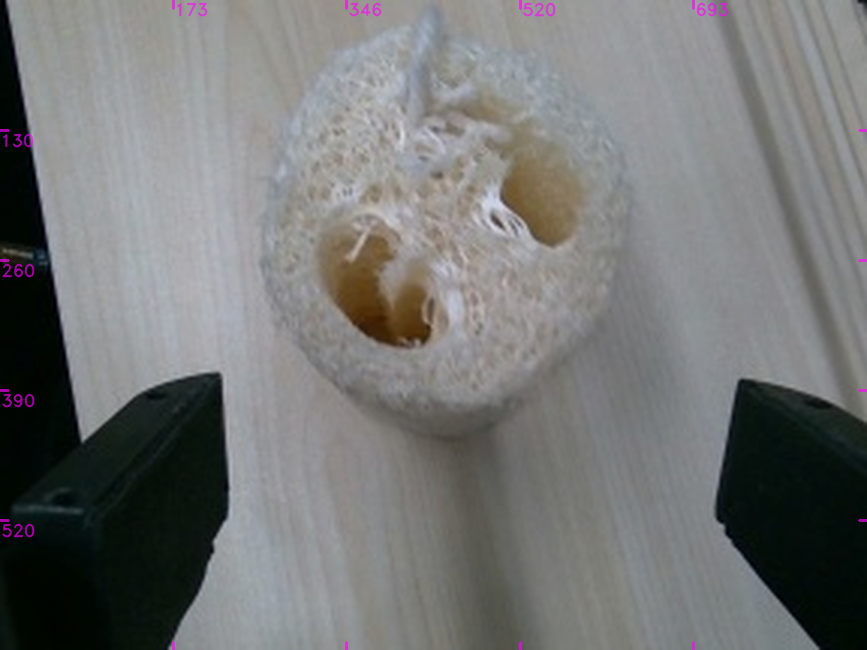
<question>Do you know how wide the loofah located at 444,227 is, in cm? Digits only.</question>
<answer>5.9</answer>
